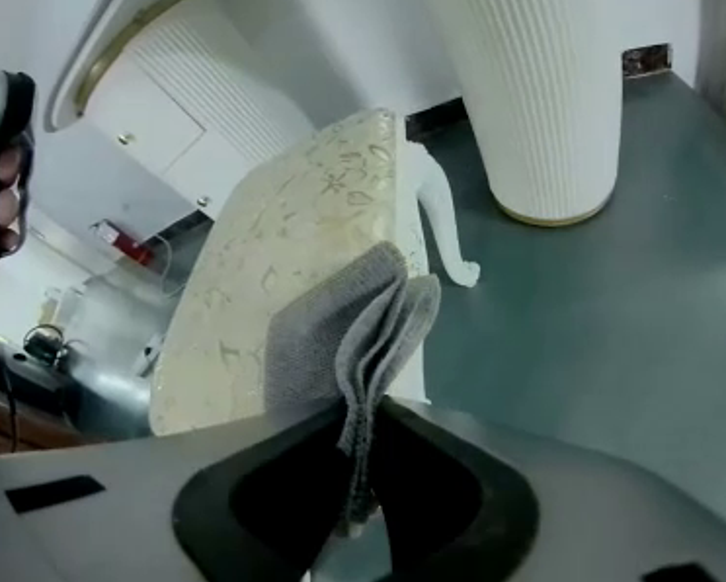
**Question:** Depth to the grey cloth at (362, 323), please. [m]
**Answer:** ~0.113 m

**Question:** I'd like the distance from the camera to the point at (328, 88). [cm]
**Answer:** ~80.0 cm

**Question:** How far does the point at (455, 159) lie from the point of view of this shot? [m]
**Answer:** ~0.778 m

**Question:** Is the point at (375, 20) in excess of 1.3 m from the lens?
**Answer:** No

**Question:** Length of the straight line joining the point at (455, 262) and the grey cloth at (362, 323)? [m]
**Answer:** ~0.451 m

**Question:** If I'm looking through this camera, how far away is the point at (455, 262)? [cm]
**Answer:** ~52.6 cm

